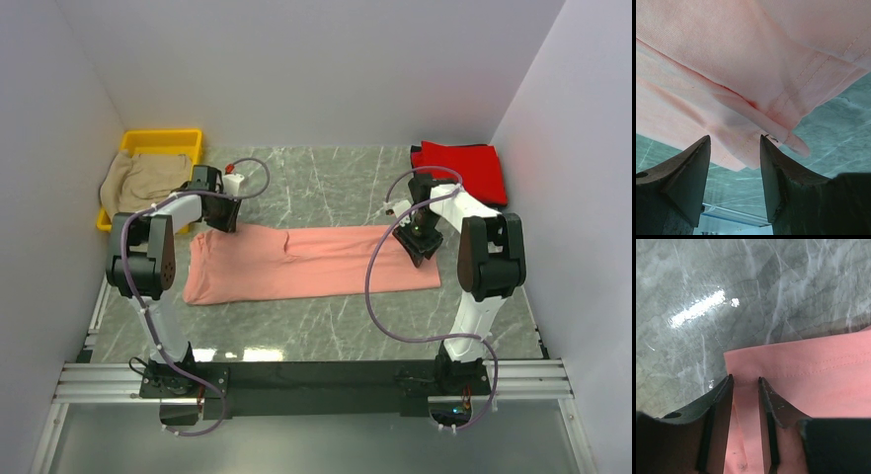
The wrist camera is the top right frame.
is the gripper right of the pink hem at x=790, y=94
No
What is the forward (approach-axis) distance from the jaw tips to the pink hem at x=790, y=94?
0.010 m
